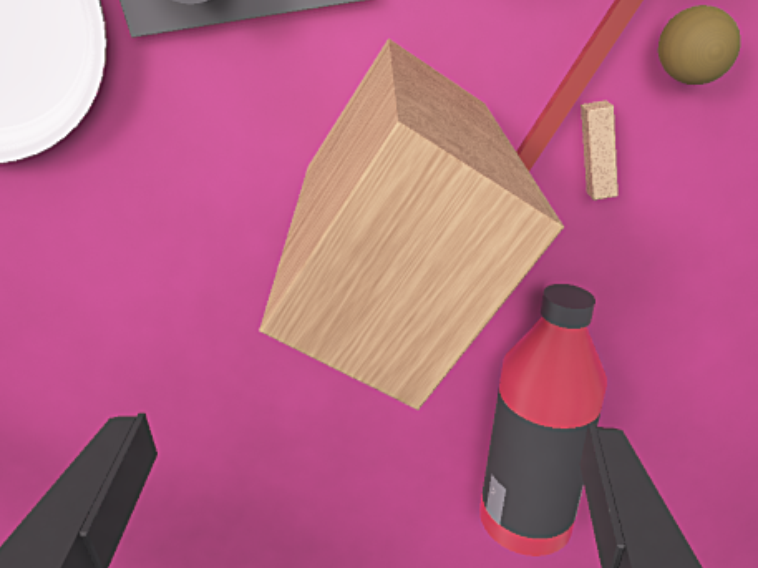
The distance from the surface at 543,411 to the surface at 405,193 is 0.23 metres.
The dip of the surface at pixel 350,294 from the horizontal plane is 0 degrees.
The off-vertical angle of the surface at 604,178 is 90 degrees.
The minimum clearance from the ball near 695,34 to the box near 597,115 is 0.03 metres.
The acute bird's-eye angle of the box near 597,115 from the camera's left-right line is 79 degrees.
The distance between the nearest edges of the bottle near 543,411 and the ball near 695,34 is 0.13 metres.
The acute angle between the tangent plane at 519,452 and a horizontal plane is 40 degrees.
